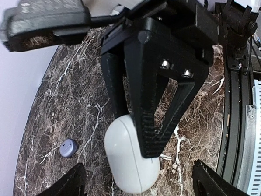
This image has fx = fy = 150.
**Question:** what depth is the white oval pebble at (127,161) at
(Unit: cm)
**Answer:** 9.3 cm.

**Question:** sideways move needed to align with the white oval pebble at (127,161)? (Unit: cm)
**Answer:** 0.8 cm to the left.

